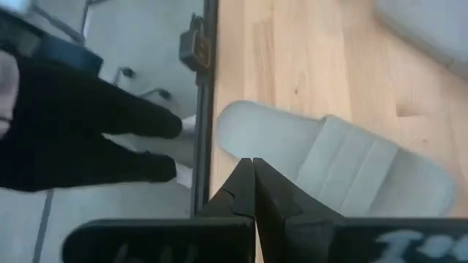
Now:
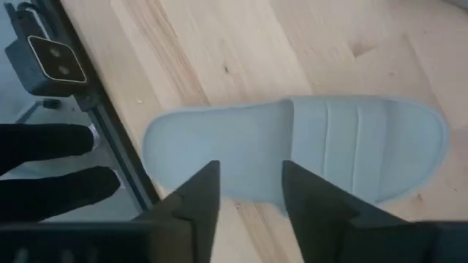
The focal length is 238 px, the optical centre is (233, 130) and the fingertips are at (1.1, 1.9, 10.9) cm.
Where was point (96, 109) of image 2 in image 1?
[204, 85]
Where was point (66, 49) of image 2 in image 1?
[207, 45]
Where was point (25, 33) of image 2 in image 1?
[194, 28]
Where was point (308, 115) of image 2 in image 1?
[332, 132]
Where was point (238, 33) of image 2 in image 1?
[315, 72]
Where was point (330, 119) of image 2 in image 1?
[346, 142]
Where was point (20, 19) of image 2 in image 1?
[194, 22]
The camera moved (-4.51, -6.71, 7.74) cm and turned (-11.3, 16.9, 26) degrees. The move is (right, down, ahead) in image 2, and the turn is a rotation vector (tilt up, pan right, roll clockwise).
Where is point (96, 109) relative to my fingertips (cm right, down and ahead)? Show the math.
In image 1: (204, 85)
Lens distortion: small
Without the rotation = (204, 85) rotated by (11.3, -16.9, -26) degrees = (94, 66)
Shift in y = 66 - 109 = -43 px
Pixels from centre = 66 - 130 = -64 px
Depth = (focal length * move down - pixels from centre * move ahead) / shift = (238 * (-6.71) - (-64) * 7.74) / (-43) = (-1596.98 - (-495.36)) / (-43) = -1101.62 / (-43) = 25.6 cm
Right of the camera = (x - centre x) * depth / focal length = (96 - 233) * 25.6 / 238 = -14.7 cm
Down from the camera = (y - centre y) * depth / focal length = (109 - 130) * 25.6 / 238 = -2.3 cm
From the fingertips = (right, down, depth) - fingertips = (-14.7, -2.3, 25.6) - (1.1, 1.9, 10.9) = (-15.8, -4.2, 14.7) cm
Would closing now pinch that exact spot? no
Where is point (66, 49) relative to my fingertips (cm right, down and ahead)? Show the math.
In image 1: (207, 45)
Lens distortion: small
Without the rotation = (207, 45) rotated by (11.3, -16.9, -26) degrees = (71, 18)
Shift in y = 18 - 49 = -31 px
Pixels from centre = 18 - 130 = -112 px
Depth = (focal length * move down - pixels from centre * move ahead) / shift = (238 * (-6.71) - (-112) * 7.74) / (-31) = (-1596.98 - (-866.88)) / (-31) = -730.1 / (-31) = 23.6 cm
Right of the camera ~ -16.8 cm
Down from the camera ~ -8.1 cm
From the fingertips = (right, down, depth) - fingertips = (-16.8, -8.1, 23.6) - (1.1, 1.9, 10.9) = (-17.9, -10.0, 12.7) cm
Would closing now pinch that exact spot? no
